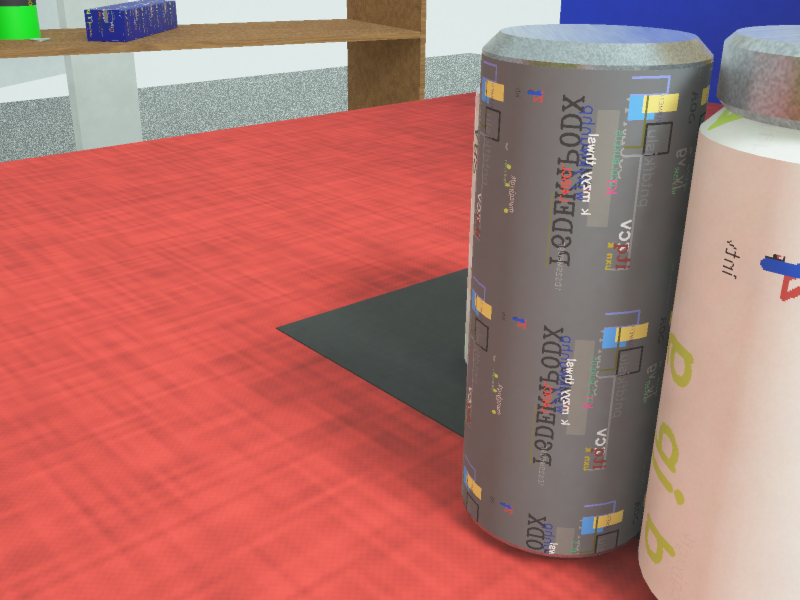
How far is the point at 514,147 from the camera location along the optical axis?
194mm

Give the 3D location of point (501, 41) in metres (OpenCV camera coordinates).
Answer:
(0.023, -0.059, 0.196)

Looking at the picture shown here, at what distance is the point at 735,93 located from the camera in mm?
168

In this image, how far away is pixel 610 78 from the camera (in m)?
0.180

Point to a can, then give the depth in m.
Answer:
(575,276), 0.197 m

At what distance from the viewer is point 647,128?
0.185 meters

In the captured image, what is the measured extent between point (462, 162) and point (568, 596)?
466mm

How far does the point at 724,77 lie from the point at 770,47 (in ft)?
0.049

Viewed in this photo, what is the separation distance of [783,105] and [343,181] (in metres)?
0.453

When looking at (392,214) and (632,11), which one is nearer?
(392,214)

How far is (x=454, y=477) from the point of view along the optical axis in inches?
10.58

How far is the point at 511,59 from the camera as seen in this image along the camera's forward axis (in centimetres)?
18.9

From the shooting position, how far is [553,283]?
0.654 feet

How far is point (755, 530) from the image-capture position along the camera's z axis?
0.183 meters

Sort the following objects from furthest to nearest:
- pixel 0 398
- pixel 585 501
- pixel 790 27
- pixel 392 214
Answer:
pixel 392 214 > pixel 0 398 > pixel 585 501 > pixel 790 27

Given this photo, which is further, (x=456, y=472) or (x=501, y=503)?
(x=456, y=472)

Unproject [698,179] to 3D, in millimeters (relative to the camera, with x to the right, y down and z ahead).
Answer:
(63, -25, 181)

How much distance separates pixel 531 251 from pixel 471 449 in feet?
0.211
